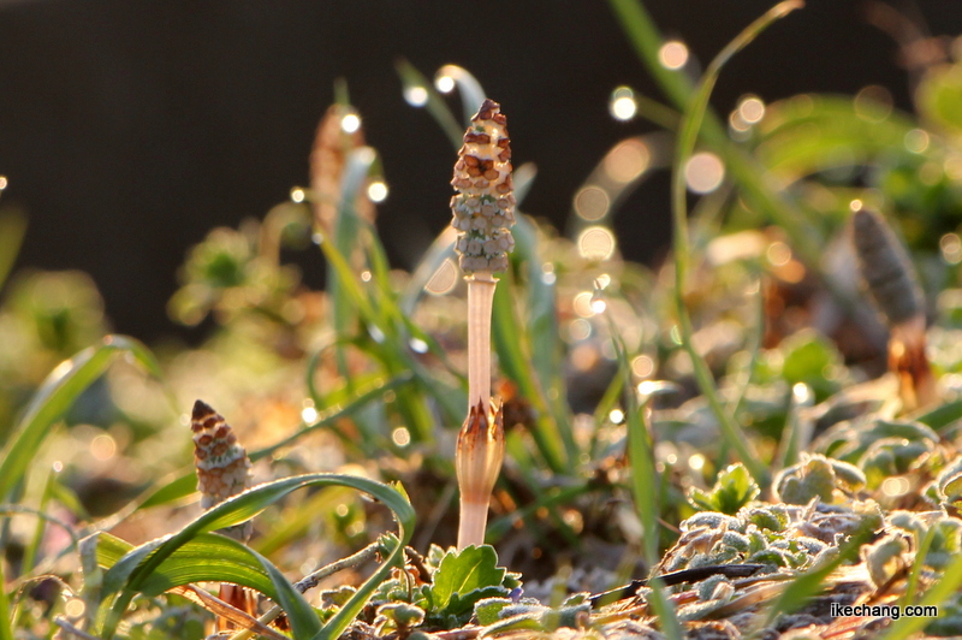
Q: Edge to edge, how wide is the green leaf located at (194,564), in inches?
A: Looks like 0.3 inches.
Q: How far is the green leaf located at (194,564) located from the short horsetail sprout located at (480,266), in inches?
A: It comes to 2.9 inches.
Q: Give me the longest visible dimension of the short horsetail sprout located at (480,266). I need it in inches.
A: I'd put the short horsetail sprout located at (480,266) at 3.0 inches.
